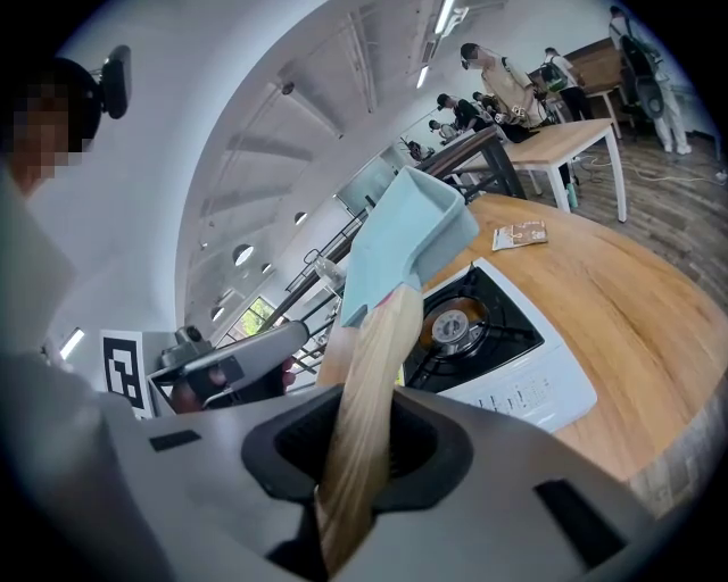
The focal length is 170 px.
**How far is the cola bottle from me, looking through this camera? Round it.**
can't see any cola bottle

**Estimate the camera's range to the black burner grate. Round it.**
0.2 m

**Estimate how far point 205,257 lies from point 498,199 in the physical scene. Round it.**
5.3 m

**Estimate how far from the lens point 247,164 is. Round it.**
2.7 m

